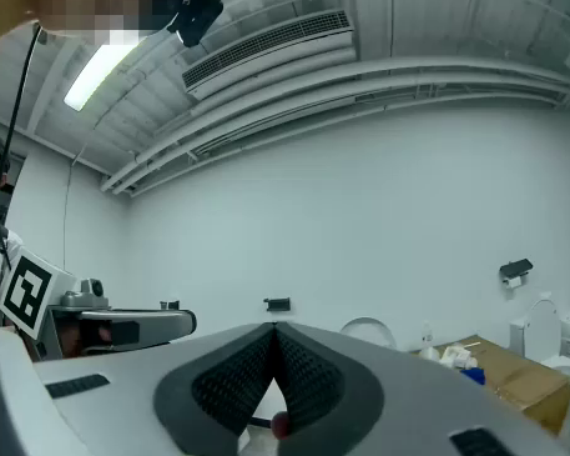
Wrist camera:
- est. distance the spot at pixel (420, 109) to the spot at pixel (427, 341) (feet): 6
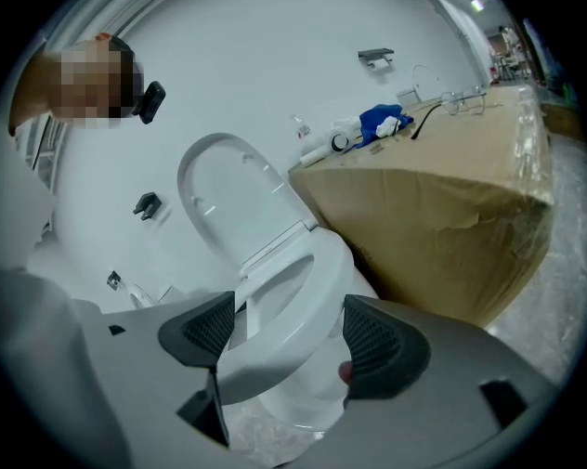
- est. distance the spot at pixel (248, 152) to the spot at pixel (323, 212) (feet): 1
